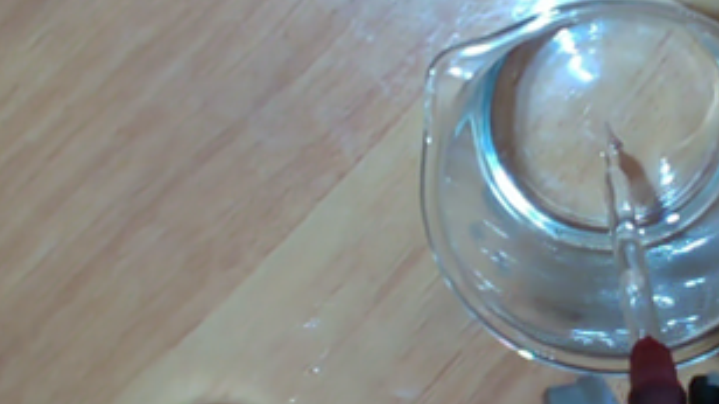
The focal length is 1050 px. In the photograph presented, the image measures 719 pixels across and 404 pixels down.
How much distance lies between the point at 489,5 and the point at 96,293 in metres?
0.158

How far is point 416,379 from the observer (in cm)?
33.9

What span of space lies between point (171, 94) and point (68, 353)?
9.5cm

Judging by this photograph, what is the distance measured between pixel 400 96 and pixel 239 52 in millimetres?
51

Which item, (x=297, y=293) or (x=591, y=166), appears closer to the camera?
(x=591, y=166)

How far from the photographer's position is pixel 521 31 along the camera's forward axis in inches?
11.92

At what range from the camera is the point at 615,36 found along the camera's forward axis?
297 millimetres

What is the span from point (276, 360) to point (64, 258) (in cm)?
7.6

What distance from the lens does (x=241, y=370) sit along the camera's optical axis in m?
0.351

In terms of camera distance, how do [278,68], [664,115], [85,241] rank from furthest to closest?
1. [85,241]
2. [278,68]
3. [664,115]

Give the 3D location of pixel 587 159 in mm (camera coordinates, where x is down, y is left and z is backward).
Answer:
(-12, -67, -308)

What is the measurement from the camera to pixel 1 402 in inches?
14.63

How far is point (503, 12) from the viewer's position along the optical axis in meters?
0.306

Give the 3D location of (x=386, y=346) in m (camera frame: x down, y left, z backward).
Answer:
(0.046, -0.009, -0.339)

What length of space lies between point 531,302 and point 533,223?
2.4 centimetres

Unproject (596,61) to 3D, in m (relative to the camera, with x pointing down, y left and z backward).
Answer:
(-0.041, -0.068, -0.299)

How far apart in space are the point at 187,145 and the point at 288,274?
0.051 meters

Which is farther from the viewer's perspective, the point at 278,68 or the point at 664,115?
the point at 278,68

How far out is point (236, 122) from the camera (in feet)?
1.088

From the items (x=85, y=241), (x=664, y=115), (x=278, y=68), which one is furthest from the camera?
(x=85, y=241)

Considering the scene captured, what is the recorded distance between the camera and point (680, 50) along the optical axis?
0.294 metres

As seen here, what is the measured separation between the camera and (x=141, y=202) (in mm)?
344

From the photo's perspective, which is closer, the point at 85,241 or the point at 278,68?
the point at 278,68
